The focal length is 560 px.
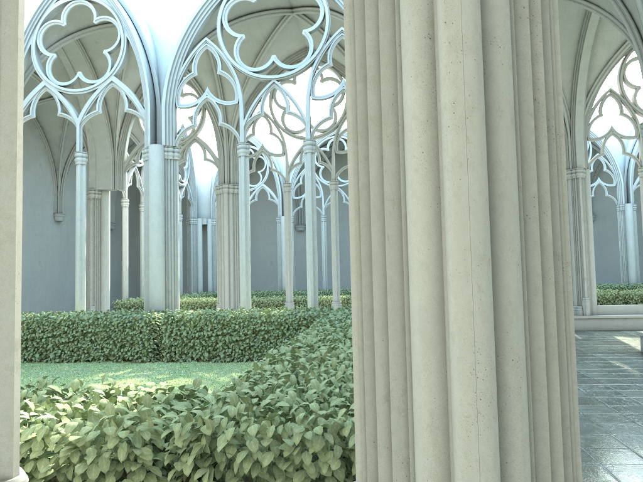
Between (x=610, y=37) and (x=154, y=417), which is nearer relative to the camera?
(x=154, y=417)

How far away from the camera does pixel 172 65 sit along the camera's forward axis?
1079 cm

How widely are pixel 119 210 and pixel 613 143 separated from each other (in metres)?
21.9

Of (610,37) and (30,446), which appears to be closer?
(30,446)

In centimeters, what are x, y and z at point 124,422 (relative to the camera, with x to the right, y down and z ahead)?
(-84, 78, 239)

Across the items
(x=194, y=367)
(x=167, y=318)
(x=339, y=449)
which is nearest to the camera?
(x=339, y=449)

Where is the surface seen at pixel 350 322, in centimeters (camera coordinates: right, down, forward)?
(35, 100, 681)

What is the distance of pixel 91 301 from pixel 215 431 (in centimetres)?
1437

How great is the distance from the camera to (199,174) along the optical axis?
24.9 metres

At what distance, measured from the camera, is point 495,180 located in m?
1.61

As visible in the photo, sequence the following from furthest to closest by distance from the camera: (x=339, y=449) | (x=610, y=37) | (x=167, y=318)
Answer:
(x=610, y=37)
(x=167, y=318)
(x=339, y=449)

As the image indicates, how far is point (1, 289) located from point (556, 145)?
1965mm

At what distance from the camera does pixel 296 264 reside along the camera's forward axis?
27.9m

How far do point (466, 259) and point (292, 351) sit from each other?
9.18 ft

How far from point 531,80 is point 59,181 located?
72.0 ft

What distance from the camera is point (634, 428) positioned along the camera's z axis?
5187mm

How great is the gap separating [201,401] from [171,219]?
8.12m

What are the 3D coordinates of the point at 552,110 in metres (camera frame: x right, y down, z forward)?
(0.74, -0.42, 1.78)

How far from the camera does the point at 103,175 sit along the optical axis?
51.5ft

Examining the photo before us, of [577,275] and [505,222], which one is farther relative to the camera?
[577,275]

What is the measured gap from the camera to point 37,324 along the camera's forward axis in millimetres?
9892

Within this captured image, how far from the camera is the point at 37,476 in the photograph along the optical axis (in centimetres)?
234

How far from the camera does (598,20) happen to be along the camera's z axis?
12.9 meters
